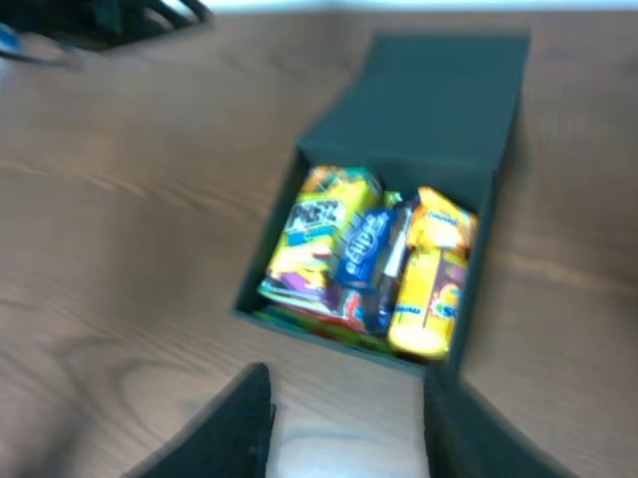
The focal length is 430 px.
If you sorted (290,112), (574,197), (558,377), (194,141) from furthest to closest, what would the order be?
(194,141) > (290,112) > (574,197) > (558,377)

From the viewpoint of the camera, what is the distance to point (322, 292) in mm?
385

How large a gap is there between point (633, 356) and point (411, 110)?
306 mm

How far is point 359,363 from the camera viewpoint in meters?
0.413

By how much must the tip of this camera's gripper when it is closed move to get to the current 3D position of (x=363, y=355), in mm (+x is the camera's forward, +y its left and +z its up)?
(249, -31, -59)

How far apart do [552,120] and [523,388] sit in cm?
27.9

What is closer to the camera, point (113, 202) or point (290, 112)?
point (290, 112)

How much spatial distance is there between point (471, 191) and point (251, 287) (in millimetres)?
227

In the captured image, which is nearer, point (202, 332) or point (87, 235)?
point (202, 332)

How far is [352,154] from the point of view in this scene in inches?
16.54

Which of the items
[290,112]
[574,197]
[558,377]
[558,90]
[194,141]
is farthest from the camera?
[194,141]

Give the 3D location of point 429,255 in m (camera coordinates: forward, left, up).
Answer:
(0.372, -0.097, -0.014)

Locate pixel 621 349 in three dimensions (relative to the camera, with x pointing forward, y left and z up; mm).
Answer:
(344, -253, -93)

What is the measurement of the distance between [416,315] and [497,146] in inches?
6.59

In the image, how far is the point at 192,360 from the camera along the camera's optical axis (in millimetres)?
475

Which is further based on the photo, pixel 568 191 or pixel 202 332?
pixel 202 332

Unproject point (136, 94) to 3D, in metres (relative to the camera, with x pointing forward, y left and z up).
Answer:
(0.692, 0.287, 0.228)

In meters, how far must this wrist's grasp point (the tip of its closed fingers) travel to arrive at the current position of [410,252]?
0.314

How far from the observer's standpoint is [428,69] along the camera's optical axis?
20.57 inches

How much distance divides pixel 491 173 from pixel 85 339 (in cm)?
49.6

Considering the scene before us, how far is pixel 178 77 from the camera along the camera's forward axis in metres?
0.675

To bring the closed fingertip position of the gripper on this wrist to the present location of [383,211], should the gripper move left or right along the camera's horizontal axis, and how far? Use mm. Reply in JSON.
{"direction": "right", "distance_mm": 57}

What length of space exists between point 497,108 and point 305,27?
333mm

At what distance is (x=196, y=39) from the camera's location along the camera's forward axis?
2.289 feet

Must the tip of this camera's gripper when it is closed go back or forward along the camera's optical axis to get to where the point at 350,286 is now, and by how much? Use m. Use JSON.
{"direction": "forward", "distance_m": 0.298}

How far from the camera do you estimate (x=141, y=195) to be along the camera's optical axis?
0.600 m

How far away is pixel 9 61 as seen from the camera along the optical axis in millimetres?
864
